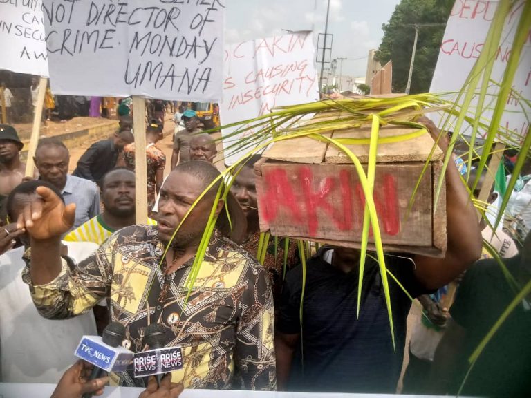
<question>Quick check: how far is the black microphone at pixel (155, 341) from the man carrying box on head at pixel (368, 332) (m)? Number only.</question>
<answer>0.77</answer>
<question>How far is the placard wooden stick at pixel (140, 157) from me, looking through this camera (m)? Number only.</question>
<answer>2.29</answer>
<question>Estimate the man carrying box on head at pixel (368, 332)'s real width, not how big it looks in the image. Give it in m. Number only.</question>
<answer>0.47</answer>
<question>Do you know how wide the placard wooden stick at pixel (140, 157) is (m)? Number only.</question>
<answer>0.04</answer>
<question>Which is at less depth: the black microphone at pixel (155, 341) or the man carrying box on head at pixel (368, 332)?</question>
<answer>black microphone</answer>
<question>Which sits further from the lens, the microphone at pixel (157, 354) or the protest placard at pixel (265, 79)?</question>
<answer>protest placard</answer>
